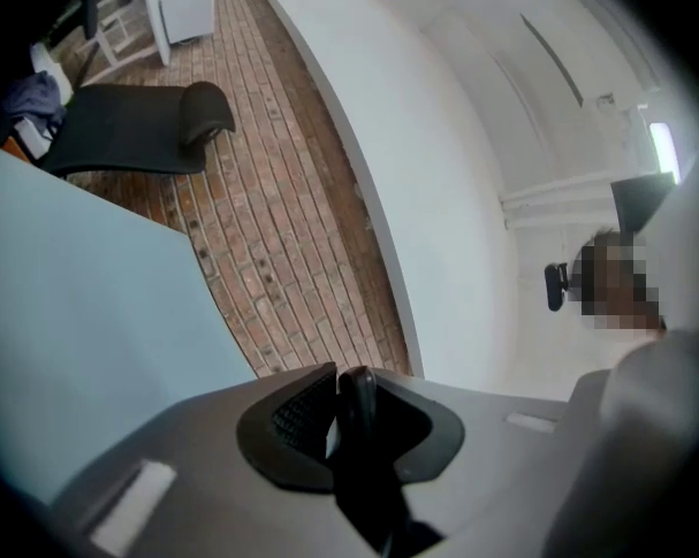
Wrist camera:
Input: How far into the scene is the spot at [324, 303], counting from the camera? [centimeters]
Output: approx. 68.0 cm
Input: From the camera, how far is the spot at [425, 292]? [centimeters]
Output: approx. 72.5 cm
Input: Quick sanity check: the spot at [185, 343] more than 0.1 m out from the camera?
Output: yes
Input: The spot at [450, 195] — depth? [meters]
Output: approx. 0.787 m
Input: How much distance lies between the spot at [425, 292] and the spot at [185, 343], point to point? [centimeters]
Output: approx. 81.8 cm
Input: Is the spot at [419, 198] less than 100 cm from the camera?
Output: yes
